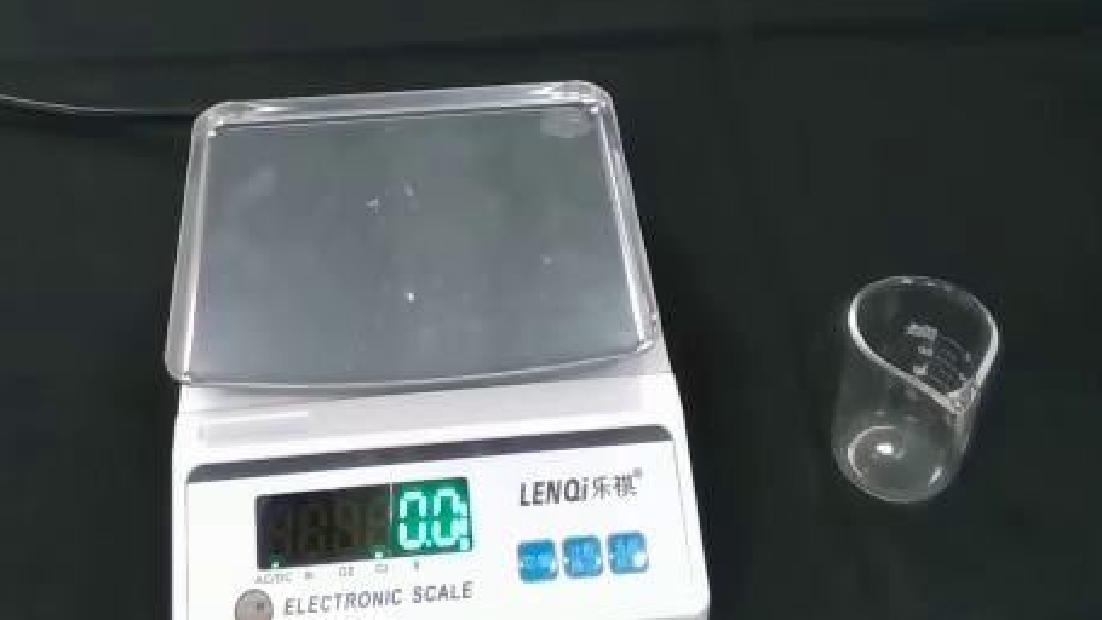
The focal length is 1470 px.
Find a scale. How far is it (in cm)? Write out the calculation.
Pixel: (432, 444)
Opposite edges: (180, 394), (666, 365)
Apparent size = √((666 − 180)² + (394 − 365)²) = 487 px
Real size ≈ 18.2 cm
Distance from the camera = focal length × real size ÷ apparent size = 1470 × 18.2 ÷ 487 = 54.9 cm
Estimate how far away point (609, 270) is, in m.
0.579
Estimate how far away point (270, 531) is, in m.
0.530
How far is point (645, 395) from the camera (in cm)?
54.9
